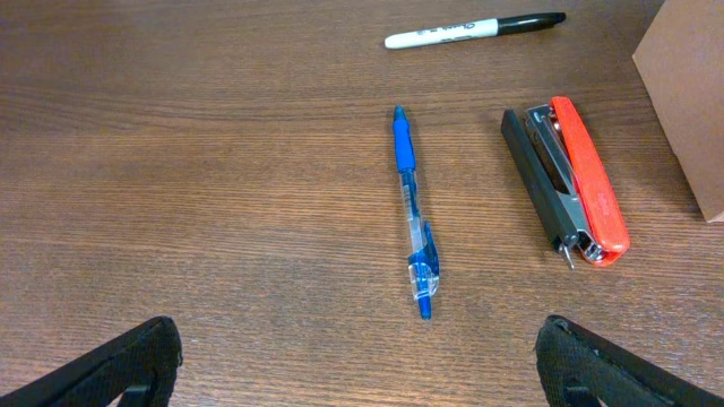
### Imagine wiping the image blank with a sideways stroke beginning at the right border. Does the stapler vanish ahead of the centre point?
yes

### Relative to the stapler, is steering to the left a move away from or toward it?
away from

